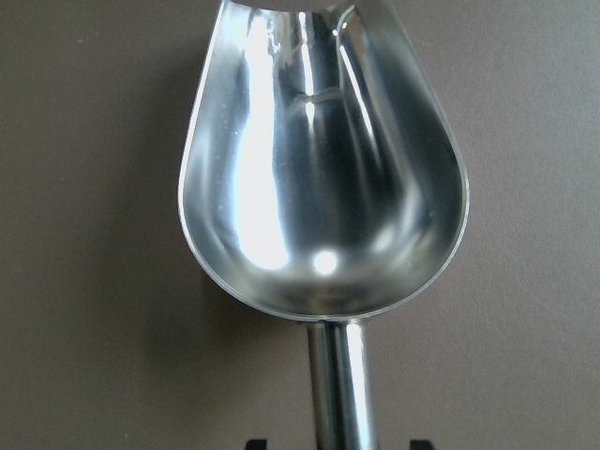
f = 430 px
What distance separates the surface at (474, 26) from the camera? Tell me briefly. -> Seen from the camera, the surface at (474, 26) lies at a depth of 8.0 inches.
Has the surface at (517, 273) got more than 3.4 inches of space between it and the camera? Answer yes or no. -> Yes.
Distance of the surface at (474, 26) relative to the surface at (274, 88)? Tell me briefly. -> The surface at (274, 88) and the surface at (474, 26) sit about 4.0 inches from each other.
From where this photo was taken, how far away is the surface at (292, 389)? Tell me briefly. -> Relative to the camera, the surface at (292, 389) sits at a depth of 6.8 inches.
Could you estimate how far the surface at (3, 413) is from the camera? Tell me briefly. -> The z-distance from the camera to the surface at (3, 413) is 6.8 inches.
